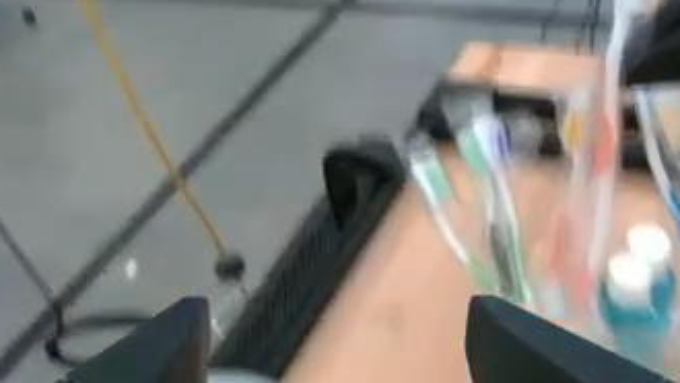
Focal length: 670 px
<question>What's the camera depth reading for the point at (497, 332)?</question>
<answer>10 centimeters.</answer>
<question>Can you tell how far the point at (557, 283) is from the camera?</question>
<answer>40 centimeters.</answer>
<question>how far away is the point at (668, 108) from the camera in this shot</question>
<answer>38 centimeters.</answer>
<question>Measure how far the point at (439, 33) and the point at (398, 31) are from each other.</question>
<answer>16 centimeters.</answer>
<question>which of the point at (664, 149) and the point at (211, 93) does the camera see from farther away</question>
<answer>The point at (211, 93).</answer>
